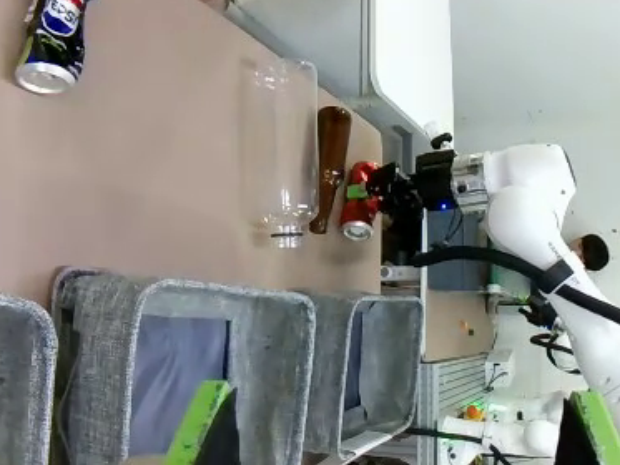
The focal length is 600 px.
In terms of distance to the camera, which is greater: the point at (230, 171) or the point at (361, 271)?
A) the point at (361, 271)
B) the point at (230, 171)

A) the point at (361, 271)

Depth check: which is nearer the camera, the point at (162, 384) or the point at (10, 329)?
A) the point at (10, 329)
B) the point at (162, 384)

A) the point at (10, 329)

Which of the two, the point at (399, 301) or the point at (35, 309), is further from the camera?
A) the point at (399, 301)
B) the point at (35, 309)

A) the point at (399, 301)

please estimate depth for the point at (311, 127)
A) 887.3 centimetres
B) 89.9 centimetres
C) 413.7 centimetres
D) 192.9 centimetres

B) 89.9 centimetres

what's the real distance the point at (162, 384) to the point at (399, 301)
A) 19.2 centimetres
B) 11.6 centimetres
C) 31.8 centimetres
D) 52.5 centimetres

D) 52.5 centimetres

